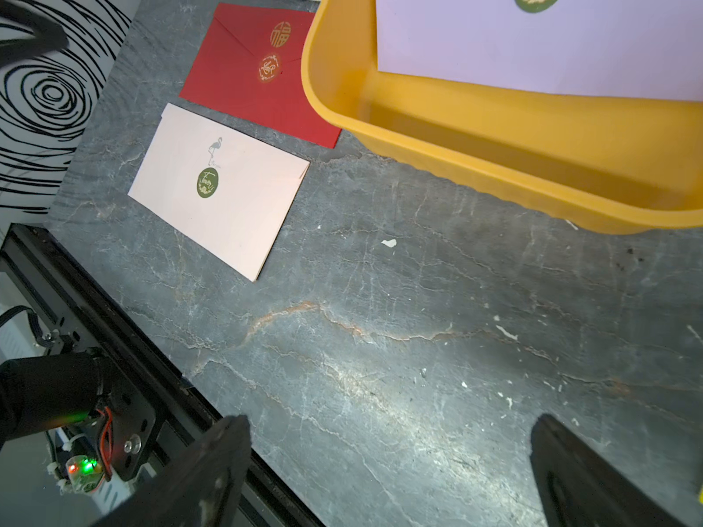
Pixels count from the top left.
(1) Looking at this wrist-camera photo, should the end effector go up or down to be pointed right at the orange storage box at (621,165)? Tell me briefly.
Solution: It's up.
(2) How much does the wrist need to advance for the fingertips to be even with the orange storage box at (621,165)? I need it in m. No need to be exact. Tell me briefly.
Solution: Roughly 0.12 m.
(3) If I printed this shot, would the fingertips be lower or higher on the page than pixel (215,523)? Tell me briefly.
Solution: The fingertips are higher in the shot.
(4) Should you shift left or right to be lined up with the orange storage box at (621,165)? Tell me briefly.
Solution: That's right.
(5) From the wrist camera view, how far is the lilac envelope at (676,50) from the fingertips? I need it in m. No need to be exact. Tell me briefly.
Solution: approx 0.22 m
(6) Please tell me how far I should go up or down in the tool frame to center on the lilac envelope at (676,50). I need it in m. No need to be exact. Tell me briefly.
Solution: Shift 0.11 m up.
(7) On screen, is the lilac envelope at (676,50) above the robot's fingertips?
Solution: Yes.
